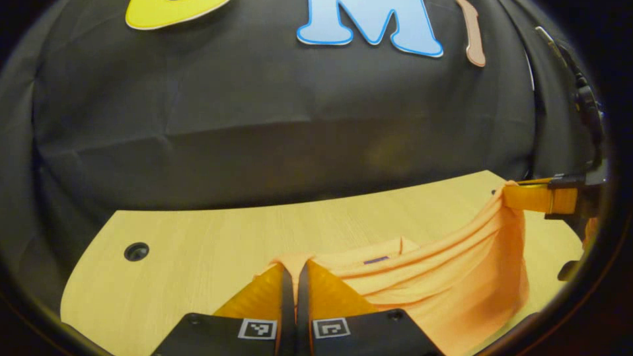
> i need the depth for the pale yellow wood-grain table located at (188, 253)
27.7 cm
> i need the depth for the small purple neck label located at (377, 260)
27.4 cm
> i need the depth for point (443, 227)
34.2 cm
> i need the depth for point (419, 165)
48.4 cm
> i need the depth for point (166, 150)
35.3 cm
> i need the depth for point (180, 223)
34.2 cm
